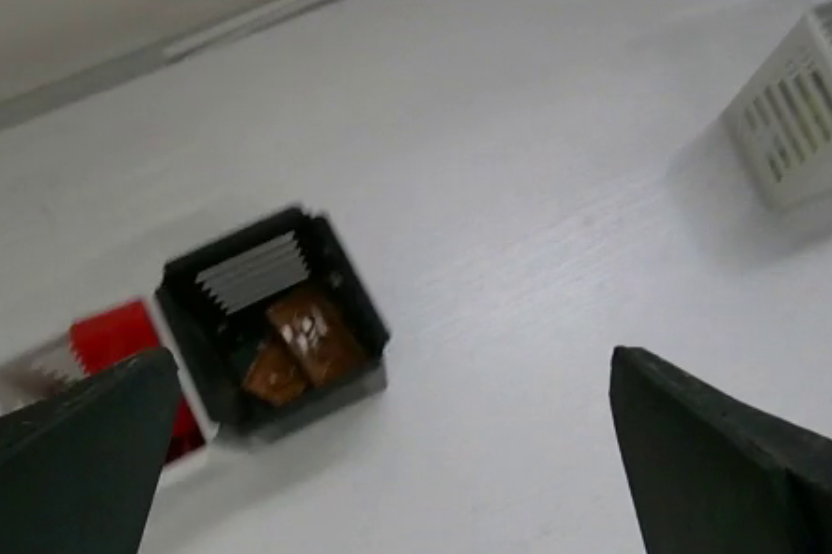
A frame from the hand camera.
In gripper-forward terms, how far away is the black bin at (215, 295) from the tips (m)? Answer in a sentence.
Looking down the gripper's axis, the fingertips are behind the black bin at (215, 295) by 0.146 meters.
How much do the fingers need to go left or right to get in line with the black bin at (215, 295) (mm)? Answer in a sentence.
I need to move sideways to line up with the black bin at (215, 295), and the move is 96 millimeters to the left.
